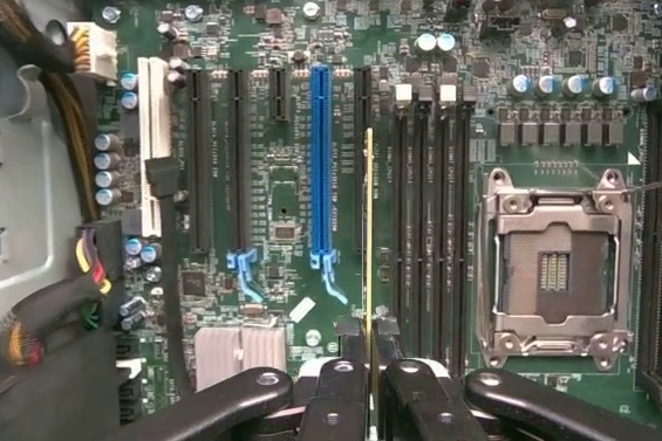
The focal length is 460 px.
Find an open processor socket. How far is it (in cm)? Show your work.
Pixel: (551, 274)
Endpoints: (554, 190), (554, 355)
Size in pixels = 355 - 190 = 165 px
True size ≈ 8.3 cm
Distance = focal length × true size / size in pixels = 460 × 8.3 / 165 = 23.1 cm
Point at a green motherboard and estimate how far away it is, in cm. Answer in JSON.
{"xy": [278, 253], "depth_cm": 23.6}
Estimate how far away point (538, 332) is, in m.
0.23
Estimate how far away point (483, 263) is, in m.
0.23
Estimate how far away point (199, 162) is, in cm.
22.9
